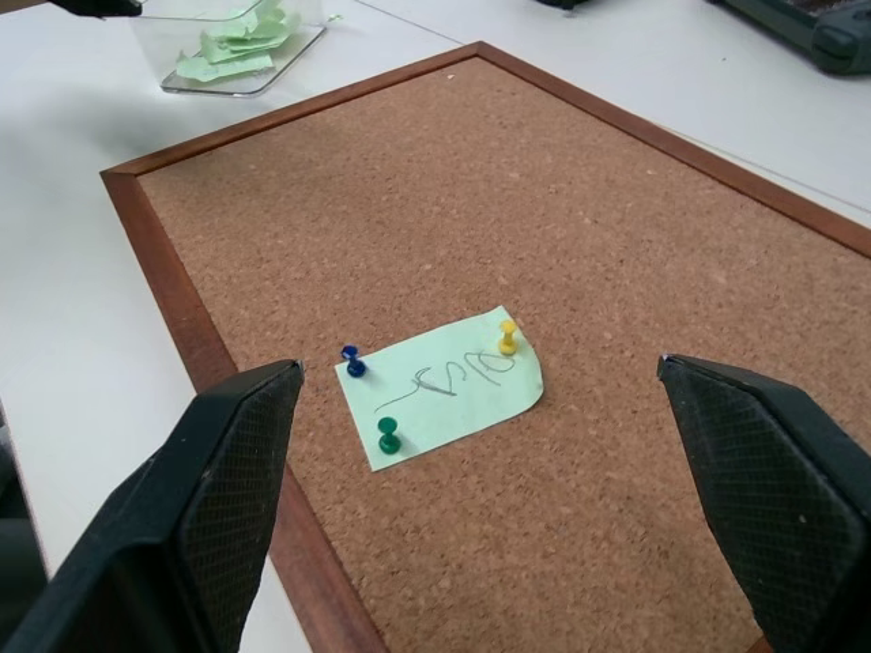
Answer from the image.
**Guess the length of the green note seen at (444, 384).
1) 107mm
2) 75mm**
2

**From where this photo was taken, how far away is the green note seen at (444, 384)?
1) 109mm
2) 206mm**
2

